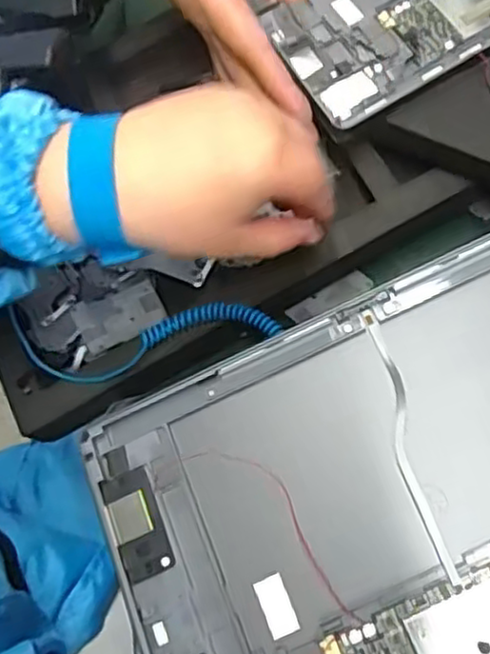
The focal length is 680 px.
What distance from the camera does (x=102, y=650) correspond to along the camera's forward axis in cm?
41.9

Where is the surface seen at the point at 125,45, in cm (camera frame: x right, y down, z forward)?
(-7.9, -19.1, 46.1)

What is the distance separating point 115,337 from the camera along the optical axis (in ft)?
1.321

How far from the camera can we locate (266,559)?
25.6cm

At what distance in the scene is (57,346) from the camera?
41.1 centimetres

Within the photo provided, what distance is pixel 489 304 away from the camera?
261 millimetres

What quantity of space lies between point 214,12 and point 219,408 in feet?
0.690

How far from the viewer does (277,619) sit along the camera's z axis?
0.815 feet

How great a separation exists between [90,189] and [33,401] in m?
0.149

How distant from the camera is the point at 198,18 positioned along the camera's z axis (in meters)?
0.365

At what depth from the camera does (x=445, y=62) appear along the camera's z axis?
35.9cm

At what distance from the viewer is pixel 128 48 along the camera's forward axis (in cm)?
46.2

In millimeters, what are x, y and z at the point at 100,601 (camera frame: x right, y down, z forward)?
(-89, 172, 440)

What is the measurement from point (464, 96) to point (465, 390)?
18.4 cm

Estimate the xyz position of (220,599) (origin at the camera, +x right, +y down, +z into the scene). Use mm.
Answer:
(-8, 101, 256)
